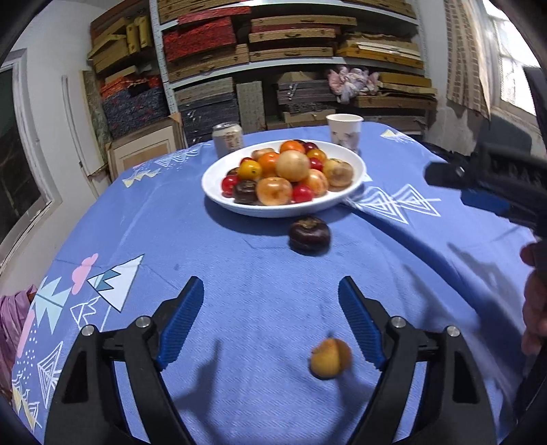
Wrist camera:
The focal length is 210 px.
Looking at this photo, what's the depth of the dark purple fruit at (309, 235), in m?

Somewhere near 0.206 m.

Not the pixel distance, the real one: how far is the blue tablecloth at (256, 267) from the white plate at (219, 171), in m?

Around 0.215 m, point to point.

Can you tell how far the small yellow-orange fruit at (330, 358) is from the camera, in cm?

Roughly 11.0 cm from the viewpoint.

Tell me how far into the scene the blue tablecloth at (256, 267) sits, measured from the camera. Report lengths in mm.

Roughly 208 mm.

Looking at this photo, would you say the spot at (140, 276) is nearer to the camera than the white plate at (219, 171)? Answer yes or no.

Yes

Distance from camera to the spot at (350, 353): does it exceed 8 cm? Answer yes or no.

Yes

